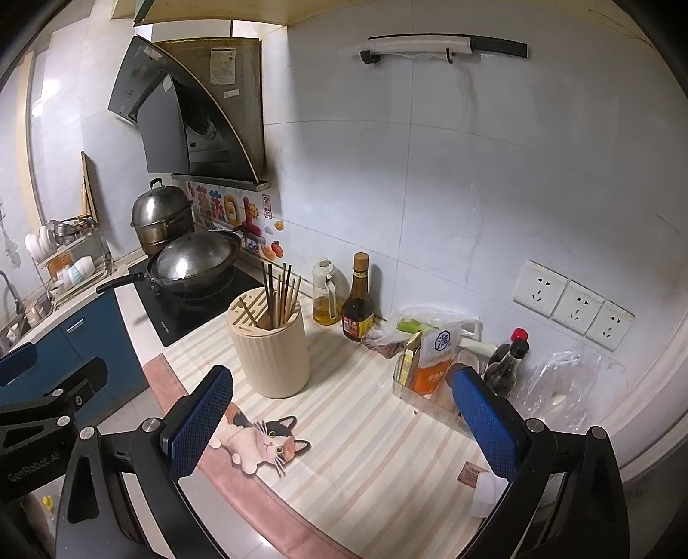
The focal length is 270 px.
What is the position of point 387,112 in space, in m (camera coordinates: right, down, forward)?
(0.087, -0.349, 0.423)

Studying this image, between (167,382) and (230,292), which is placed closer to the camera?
(167,382)

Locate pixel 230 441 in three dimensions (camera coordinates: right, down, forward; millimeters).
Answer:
(-235, 313, 458)

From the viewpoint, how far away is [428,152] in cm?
42.1

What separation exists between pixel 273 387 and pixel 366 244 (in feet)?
1.284

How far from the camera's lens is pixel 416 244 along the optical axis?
0.538 meters

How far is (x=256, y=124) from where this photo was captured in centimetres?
61.5

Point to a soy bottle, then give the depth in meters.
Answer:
[358,301], 0.647 meters

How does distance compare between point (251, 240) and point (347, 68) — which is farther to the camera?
point (251, 240)

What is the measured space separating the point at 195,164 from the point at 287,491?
3.556 ft

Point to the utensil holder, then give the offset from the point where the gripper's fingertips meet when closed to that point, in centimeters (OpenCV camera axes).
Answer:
[269,344], offset (-13.1, 5.6, 32.4)

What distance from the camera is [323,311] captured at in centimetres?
73.7

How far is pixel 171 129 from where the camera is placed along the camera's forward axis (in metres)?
0.531

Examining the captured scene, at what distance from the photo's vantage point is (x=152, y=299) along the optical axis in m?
0.821

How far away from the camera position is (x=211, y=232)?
845 mm

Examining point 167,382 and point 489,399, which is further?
point 167,382

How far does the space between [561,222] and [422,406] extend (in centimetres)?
46.4

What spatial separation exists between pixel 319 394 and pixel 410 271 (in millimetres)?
346

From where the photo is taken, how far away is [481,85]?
288 millimetres
